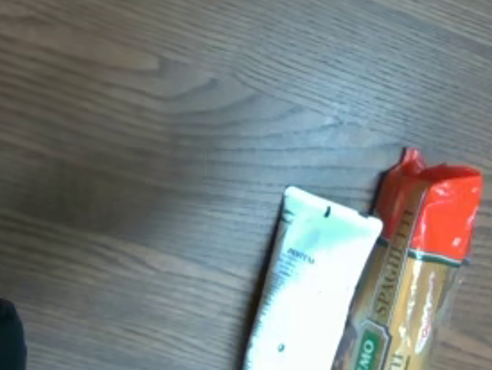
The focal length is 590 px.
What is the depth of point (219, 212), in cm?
39.7
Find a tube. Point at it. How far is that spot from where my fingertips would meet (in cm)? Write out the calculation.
Where the fingertips would meet: at (315, 334), depth ≈ 9.5 cm
Tube: at (327, 236), depth ≈ 38.7 cm
Ahead = object depth - fingertip depth = 38.7 - 9.5 = 29.2 cm
Right of the fingertips ≈ 0.5 cm
Down from the fingertips ≈ 3.8 cm
Distance = √(ahead² + right² + down²) = √(29.2² + 0.5² + 3.8²) = 29.5 cm
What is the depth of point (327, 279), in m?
0.377
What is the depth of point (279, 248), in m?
0.392
